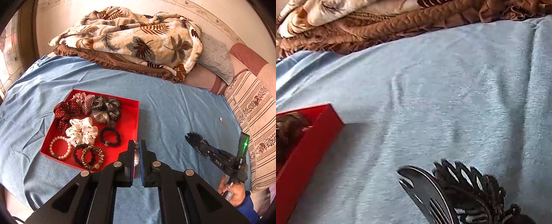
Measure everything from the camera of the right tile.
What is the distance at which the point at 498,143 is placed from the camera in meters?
0.204

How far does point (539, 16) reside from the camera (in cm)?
38.9

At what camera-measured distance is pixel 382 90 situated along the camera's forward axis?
358 millimetres

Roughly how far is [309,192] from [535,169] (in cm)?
22.9

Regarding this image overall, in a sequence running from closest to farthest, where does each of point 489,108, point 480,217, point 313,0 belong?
1. point 480,217
2. point 489,108
3. point 313,0

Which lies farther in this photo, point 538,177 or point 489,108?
point 489,108

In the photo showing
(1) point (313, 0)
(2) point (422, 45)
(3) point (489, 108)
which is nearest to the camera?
(3) point (489, 108)

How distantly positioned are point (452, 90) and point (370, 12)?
1.040ft

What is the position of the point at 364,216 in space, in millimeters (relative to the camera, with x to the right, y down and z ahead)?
(-45, 85, 205)

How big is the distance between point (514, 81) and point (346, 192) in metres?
0.202

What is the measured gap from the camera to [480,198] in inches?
5.01

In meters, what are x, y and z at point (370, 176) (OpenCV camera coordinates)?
(-0.042, 0.059, 0.239)

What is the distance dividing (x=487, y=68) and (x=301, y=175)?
0.804ft

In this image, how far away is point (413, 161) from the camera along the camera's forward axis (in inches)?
9.04

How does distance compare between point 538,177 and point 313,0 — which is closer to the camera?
point 538,177

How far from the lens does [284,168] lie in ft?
0.826

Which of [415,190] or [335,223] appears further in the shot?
[335,223]

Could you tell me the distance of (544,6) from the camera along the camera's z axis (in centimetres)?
37.5

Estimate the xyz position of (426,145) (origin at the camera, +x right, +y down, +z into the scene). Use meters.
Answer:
(0.011, 0.031, 0.239)

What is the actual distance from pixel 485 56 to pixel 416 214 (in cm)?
22.2

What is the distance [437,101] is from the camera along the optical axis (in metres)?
0.284

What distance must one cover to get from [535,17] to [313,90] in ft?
1.370

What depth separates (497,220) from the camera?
0.115 meters
